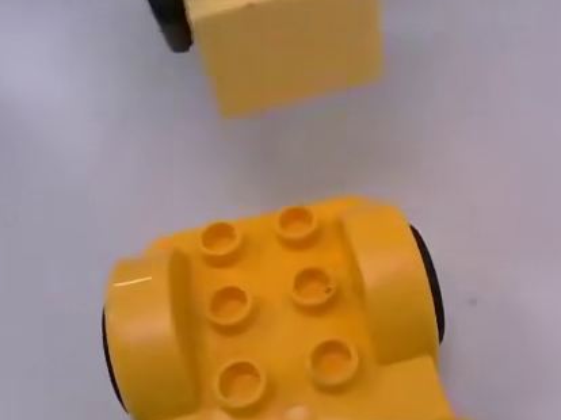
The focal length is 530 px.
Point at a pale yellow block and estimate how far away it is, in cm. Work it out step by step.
Location: (292, 48)
Endpoints: (191, 31), (381, 31)
Span in the image = 381 − 191 = 190 px
Actual span ≈ 3.4 cm
Depth = focal length × actual span / span in the image = 530 × 3.4 / 190 = 9.5 cm
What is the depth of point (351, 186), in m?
0.148
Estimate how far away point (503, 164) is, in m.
0.150
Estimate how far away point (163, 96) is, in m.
0.175
